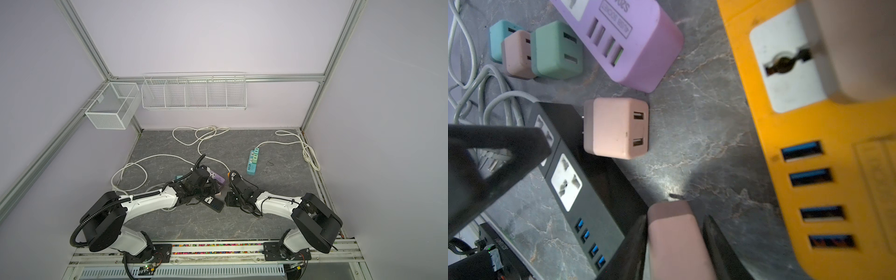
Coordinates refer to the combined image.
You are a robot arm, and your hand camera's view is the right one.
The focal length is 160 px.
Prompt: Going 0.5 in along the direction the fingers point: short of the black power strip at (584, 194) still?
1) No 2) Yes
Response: 2

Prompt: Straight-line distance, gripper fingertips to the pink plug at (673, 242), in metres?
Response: 0.024 m

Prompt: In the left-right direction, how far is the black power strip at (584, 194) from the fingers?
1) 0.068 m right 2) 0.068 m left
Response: 2

